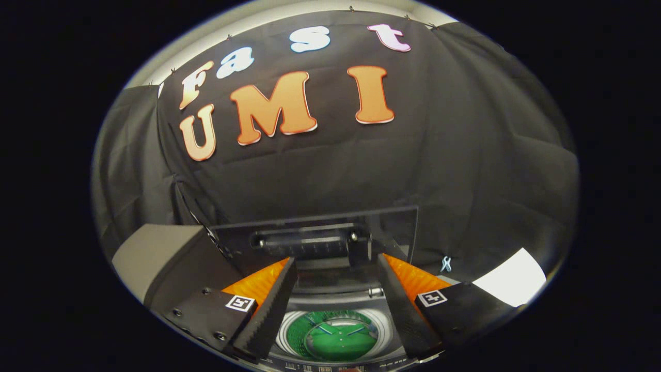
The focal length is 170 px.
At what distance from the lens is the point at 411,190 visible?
747 millimetres

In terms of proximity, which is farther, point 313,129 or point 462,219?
point 462,219

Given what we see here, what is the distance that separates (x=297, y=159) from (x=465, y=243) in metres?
1.242

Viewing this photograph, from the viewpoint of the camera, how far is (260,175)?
2.457 ft

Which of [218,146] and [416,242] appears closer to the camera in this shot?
[218,146]

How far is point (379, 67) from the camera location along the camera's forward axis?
0.522 metres

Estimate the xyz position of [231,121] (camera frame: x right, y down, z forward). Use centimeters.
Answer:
(-50.4, -37.2, 62.4)

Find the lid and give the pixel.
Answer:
(315, 232)

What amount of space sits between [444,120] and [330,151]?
58.0 centimetres

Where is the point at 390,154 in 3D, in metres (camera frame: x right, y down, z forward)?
(0.241, -0.172, 0.683)

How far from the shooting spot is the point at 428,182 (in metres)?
0.724

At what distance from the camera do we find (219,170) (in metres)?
0.738

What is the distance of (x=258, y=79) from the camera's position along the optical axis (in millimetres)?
543

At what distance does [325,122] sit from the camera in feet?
2.107

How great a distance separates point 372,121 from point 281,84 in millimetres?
449

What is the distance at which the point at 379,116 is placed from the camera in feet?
2.036

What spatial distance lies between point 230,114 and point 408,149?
0.864m

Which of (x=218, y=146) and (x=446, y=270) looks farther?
(x=446, y=270)
